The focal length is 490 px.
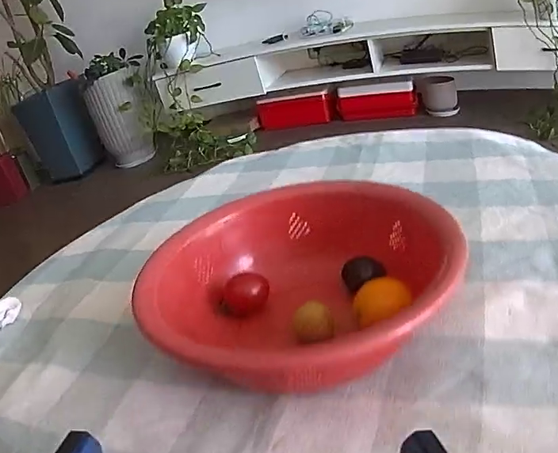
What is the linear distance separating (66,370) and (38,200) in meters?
2.52

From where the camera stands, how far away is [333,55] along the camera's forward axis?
222.6cm

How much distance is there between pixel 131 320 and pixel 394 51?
6.713 feet

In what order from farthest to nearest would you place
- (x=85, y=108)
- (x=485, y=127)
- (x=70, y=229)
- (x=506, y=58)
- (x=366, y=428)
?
(x=85, y=108) > (x=70, y=229) > (x=485, y=127) > (x=506, y=58) > (x=366, y=428)

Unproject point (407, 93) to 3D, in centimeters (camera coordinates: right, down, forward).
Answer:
(56.7, -60.7, 206.5)

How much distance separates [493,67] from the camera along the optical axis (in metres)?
1.76

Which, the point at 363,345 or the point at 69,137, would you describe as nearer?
the point at 363,345

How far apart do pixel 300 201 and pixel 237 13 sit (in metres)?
2.18

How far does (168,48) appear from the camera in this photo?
85.34 inches

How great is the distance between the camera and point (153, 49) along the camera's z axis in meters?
2.23

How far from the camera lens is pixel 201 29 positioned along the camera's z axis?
2235mm

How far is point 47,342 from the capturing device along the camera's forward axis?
358mm

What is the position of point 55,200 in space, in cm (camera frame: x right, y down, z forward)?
(-118.2, -17.0, 240.9)

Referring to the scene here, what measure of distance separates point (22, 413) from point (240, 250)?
0.20 metres

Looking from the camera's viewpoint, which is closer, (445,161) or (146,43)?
(445,161)

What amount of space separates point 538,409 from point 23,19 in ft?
9.98

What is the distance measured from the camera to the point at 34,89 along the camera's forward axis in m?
2.49

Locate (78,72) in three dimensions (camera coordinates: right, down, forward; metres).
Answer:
(-1.110, -0.915, 2.506)

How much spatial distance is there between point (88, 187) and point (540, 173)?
2.36 metres

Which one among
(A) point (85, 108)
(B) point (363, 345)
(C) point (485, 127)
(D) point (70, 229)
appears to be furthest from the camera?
(A) point (85, 108)

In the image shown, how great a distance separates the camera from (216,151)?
2.18m

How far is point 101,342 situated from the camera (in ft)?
1.13

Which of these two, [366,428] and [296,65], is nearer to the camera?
[366,428]
